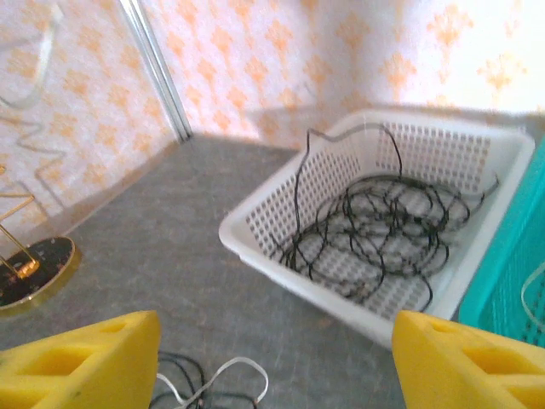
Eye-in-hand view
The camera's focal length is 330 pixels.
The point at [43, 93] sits 64 cm from the camera.
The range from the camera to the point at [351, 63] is 56 cm.
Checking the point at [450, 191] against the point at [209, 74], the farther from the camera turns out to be the point at [209, 74].
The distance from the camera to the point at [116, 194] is 73 cm.
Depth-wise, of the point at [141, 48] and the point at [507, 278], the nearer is the point at [507, 278].
